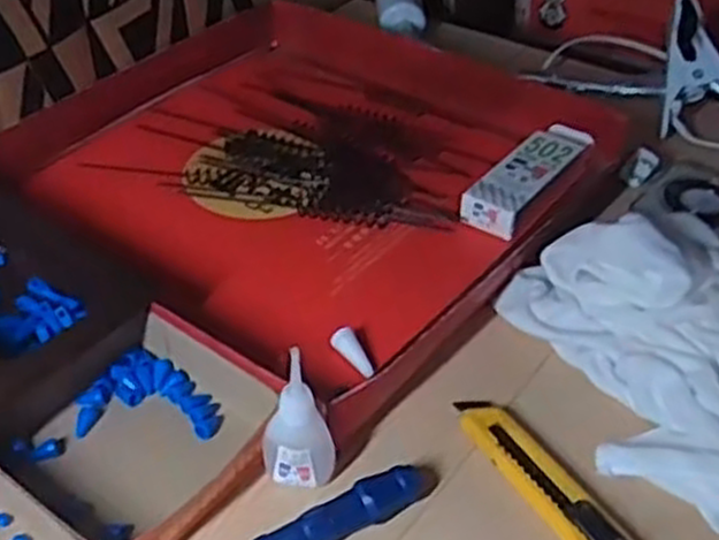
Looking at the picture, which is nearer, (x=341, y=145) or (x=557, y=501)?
(x=557, y=501)

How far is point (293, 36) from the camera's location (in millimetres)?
792

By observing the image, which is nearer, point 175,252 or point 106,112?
point 175,252

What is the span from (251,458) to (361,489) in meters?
0.059

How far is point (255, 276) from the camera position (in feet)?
1.870

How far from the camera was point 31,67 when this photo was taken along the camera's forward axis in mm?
625

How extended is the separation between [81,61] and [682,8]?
0.443 metres

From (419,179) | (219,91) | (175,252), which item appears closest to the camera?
(175,252)

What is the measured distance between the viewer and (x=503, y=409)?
49.0cm

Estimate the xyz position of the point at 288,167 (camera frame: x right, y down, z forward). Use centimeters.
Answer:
(-5.2, -7.5, 65.7)

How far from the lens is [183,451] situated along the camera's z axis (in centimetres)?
47.9

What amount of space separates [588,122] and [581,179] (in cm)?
4.8

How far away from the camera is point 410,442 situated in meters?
0.479

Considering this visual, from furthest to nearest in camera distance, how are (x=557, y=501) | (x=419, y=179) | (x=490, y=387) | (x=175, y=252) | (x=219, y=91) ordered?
(x=219, y=91) > (x=419, y=179) > (x=175, y=252) > (x=490, y=387) > (x=557, y=501)

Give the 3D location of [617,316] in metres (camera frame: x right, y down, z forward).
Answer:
(0.146, 0.026, 0.516)

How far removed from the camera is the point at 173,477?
468 mm

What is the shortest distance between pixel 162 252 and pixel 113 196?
3.04 inches

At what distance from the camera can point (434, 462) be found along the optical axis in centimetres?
47.0

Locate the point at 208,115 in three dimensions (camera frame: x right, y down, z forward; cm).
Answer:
(-11.9, -12.2, 70.8)

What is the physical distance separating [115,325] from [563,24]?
598mm

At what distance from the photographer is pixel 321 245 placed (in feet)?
1.955

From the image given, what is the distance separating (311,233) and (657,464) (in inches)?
10.39

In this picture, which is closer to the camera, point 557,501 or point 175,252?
point 557,501
